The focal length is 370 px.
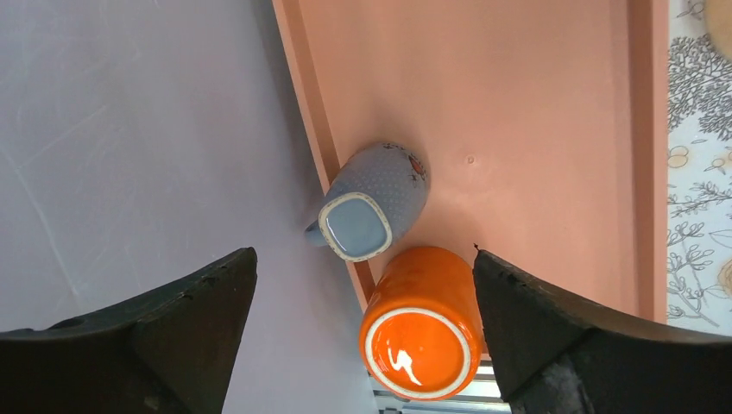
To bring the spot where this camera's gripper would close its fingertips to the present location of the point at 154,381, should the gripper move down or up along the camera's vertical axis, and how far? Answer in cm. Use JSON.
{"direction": "down", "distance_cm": 1.8}

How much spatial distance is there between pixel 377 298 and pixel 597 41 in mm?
216

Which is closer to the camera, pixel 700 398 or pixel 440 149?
pixel 700 398

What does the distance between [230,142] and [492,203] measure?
194 millimetres

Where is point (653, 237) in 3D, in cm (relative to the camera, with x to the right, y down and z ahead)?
(18.6, 1.7, 23.9)

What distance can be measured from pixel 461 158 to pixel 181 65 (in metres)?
0.20

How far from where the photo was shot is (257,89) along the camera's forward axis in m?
0.28

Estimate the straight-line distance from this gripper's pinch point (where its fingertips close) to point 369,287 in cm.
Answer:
19.4

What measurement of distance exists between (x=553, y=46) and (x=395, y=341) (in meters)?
0.22

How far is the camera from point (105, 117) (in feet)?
0.58

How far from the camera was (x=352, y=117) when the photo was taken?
288 mm

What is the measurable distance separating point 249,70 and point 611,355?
273mm

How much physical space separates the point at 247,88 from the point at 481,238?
0.21 metres

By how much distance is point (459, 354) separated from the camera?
23.9 cm

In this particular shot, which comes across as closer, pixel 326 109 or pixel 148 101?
pixel 148 101

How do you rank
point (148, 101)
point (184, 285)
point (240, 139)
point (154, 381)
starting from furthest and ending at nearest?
point (240, 139), point (148, 101), point (184, 285), point (154, 381)

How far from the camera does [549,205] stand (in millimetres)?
271

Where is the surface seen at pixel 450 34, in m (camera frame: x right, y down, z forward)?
(0.056, -0.119, 0.249)

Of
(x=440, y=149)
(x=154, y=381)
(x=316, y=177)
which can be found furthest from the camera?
(x=316, y=177)

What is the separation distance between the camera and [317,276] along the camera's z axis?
1.100 feet

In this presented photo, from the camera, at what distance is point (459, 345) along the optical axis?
237 mm

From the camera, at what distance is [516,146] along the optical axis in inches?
10.34

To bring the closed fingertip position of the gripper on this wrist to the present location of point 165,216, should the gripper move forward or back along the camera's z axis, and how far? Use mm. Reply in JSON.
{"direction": "forward", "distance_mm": 53}

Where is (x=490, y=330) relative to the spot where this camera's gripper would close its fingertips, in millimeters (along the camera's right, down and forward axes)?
(44, 22, -23)

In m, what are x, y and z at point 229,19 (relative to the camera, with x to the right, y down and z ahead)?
(-0.095, -0.132, 0.253)

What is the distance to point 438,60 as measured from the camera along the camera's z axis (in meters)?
0.26

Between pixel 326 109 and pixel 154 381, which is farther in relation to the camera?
pixel 326 109
